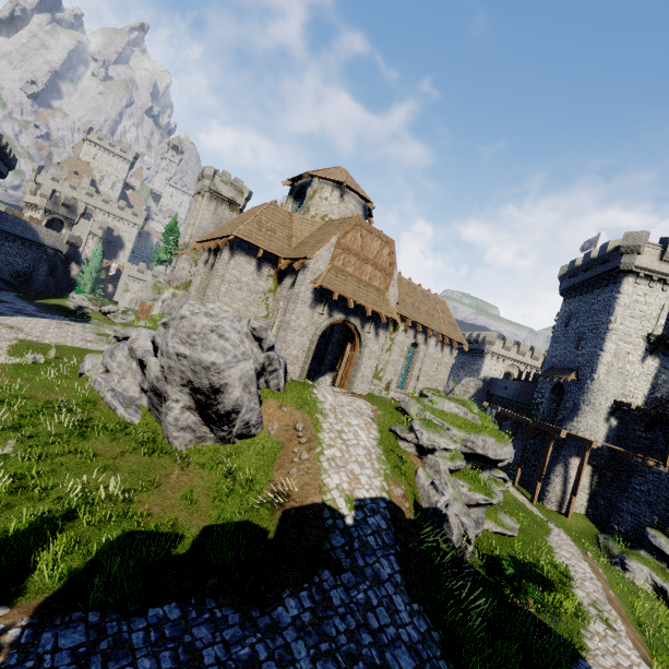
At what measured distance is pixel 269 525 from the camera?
10.1 metres

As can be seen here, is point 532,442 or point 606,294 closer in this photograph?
point 606,294

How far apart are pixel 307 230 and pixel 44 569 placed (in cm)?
1781

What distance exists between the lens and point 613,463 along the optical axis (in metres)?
26.3

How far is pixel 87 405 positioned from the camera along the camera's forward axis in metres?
14.7

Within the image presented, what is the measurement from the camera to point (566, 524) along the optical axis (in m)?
24.7

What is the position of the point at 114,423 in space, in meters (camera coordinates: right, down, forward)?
(-8.39, 3.39, 13.25)

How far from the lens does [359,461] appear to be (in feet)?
41.7

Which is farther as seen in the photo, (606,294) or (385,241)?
(606,294)

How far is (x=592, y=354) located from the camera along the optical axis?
97.5 ft

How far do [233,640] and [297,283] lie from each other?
550 inches

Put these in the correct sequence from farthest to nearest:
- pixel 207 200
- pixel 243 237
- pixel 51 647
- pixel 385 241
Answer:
pixel 207 200 → pixel 385 241 → pixel 243 237 → pixel 51 647

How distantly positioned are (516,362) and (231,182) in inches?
2147

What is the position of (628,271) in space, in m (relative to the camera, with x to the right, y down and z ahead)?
(23.80, -5.17, 28.44)

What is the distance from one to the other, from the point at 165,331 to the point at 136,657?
10.3 metres

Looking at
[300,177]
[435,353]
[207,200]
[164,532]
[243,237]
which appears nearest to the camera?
[164,532]

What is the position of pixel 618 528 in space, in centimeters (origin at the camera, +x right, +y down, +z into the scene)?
(1897, 1297, 2350)

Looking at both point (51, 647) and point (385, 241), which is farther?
point (385, 241)

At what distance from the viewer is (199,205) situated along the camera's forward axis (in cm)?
5642

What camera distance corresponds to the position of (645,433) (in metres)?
27.3

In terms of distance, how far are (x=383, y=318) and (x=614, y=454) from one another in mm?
22280

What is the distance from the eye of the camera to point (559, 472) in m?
27.2

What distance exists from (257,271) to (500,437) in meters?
16.3
